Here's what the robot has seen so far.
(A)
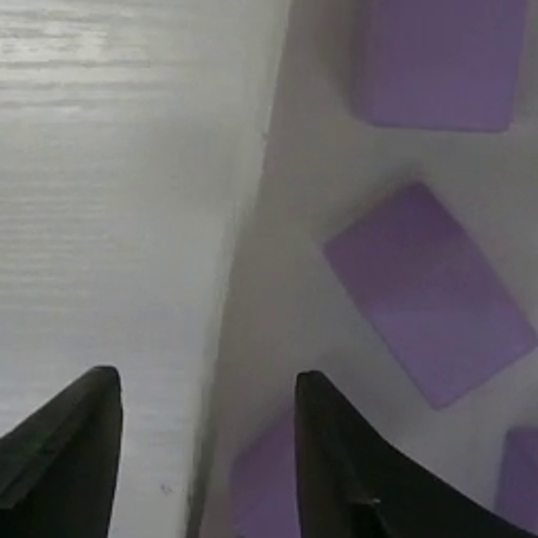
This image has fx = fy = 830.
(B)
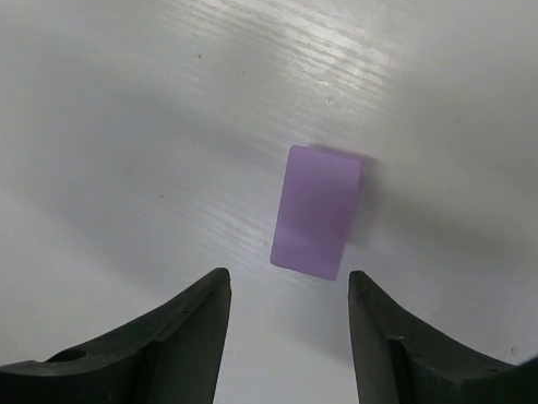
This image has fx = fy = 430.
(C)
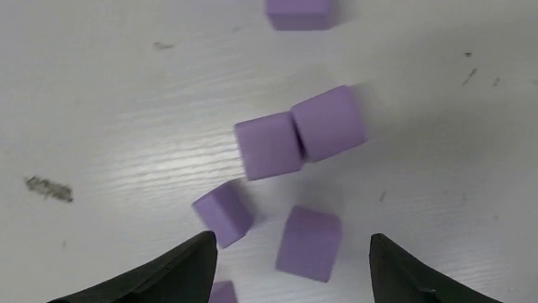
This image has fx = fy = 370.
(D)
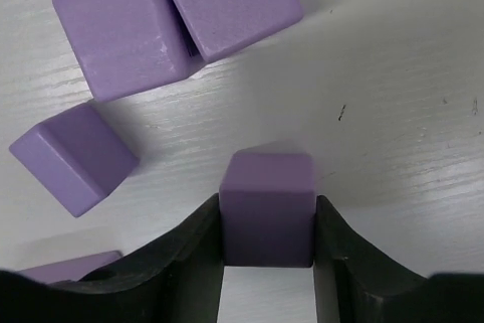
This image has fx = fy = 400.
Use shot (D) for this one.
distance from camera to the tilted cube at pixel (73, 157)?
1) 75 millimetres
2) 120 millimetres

2

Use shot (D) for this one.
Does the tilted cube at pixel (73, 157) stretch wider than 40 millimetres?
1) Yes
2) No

2

